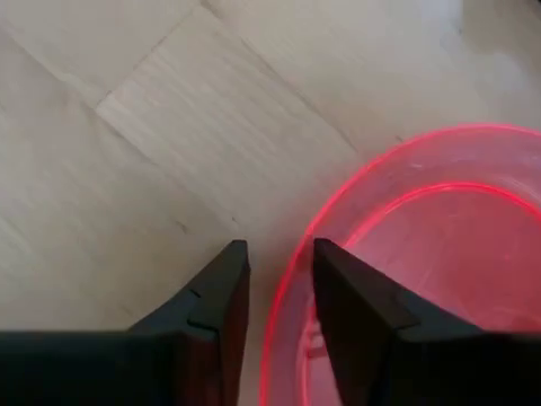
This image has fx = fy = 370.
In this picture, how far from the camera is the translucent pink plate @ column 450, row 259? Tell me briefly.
Around 0.123 metres.
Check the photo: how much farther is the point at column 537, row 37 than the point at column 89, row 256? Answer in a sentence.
My estimate is 0.057 metres.
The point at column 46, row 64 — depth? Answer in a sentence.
Its depth is about 0.095 metres.
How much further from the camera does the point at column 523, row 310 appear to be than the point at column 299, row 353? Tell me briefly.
About 0.021 metres.
